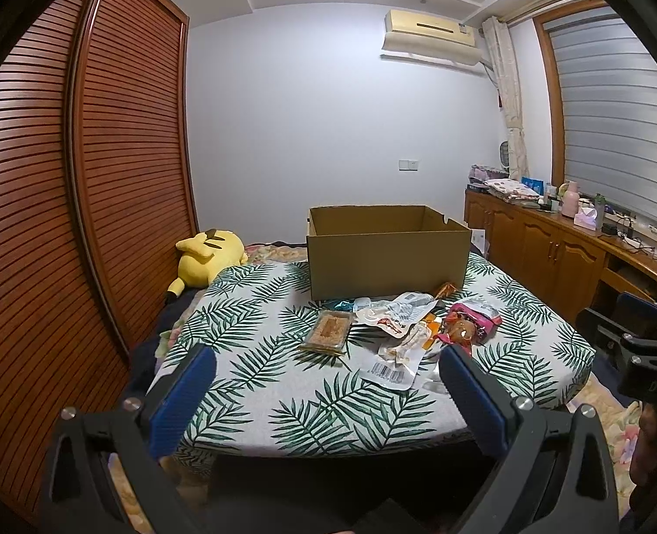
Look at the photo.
<question>Estimate depth: the point at [359, 76].
1. 1.06m
2. 1.78m</question>
<answer>2</answer>
<question>depth of the point at [315, 106]
1. 2.79m
2. 1.87m</question>
<answer>2</answer>
<question>Can you tell how far the point at [352, 125] is from the camera?
1. 1.95m
2. 1.20m</question>
<answer>1</answer>
